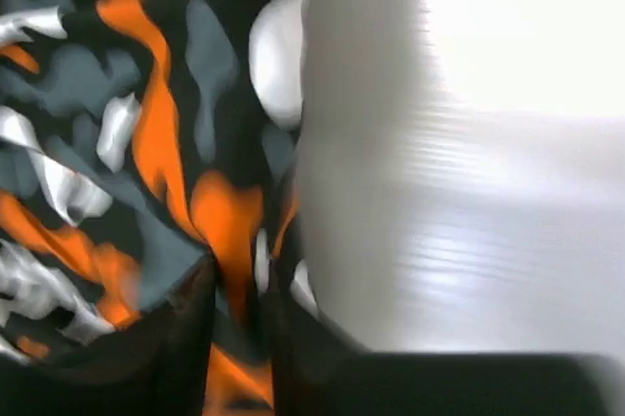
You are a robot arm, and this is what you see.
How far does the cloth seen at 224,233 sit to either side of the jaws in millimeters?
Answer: left 3
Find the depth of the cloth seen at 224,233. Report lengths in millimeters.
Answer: 129
